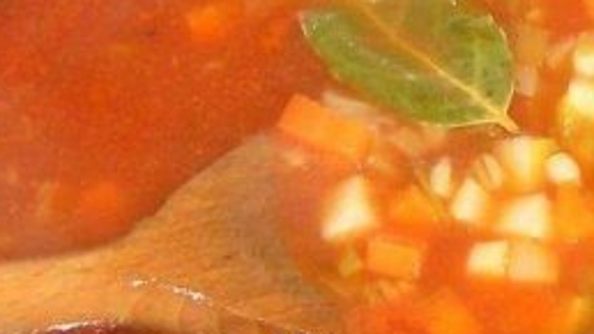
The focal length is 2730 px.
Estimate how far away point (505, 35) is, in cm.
52.7
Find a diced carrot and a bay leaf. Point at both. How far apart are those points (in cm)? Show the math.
Diced carrot: pixel (325, 130), depth ≈ 51.6 cm
Bay leaf: pixel (417, 51), depth ≈ 52.6 cm
Gap in the image plane ≈ 2.3 cm
Depth gap = 52.6 − 51.6 = 1.0 cm
Distance = √(gap in the image plane² + depth gap²) = √(2.3² + 1.0²) = 2.5 cm
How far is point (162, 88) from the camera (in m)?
0.53
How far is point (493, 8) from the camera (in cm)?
53.5
